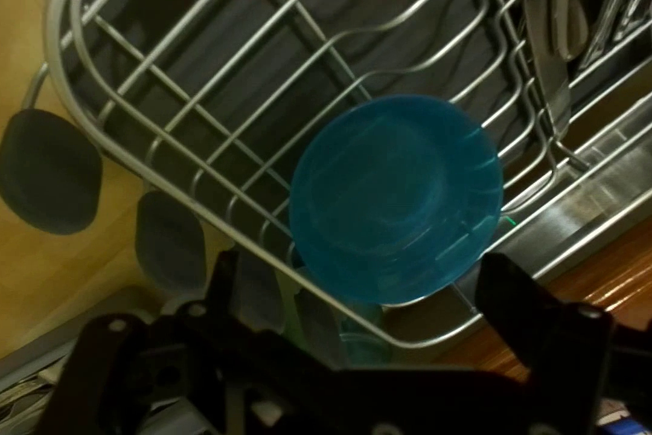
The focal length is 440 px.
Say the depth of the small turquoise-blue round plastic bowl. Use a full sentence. Seen from the camera, the small turquoise-blue round plastic bowl lies at a depth of 294 mm.
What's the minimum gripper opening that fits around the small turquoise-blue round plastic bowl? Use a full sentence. The width across the small turquoise-blue round plastic bowl works out to 124 mm.
